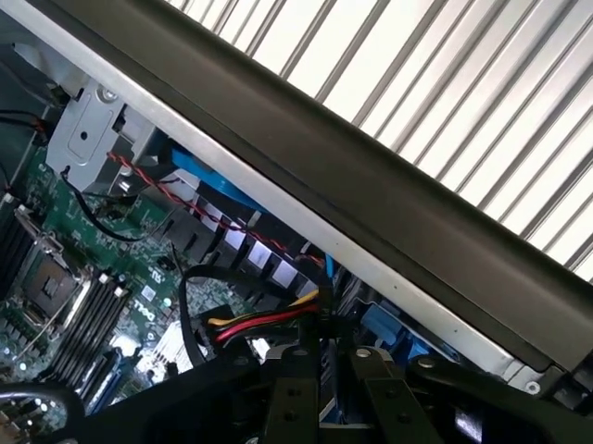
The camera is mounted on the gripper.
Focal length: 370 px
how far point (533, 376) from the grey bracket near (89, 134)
29.2 cm

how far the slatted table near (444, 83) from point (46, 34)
27.3 cm

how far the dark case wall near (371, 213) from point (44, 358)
41.8 cm

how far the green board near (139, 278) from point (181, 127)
23.8 cm

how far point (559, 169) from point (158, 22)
29.5 cm

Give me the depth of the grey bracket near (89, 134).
25.7 cm

